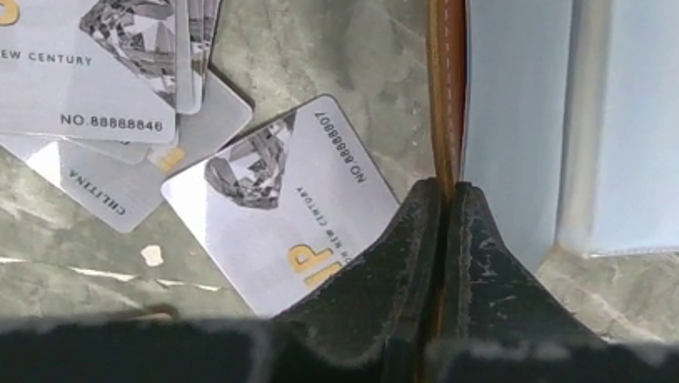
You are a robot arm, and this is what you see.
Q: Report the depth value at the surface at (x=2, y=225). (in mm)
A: around 225 mm
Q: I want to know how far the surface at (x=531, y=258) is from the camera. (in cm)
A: around 20.7 cm
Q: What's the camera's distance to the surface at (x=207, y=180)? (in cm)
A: around 21.3 cm
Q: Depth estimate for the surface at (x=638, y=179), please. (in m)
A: around 0.196 m
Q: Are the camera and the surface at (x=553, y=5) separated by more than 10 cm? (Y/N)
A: Y
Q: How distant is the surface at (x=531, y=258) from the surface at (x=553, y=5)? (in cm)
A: around 7.6 cm
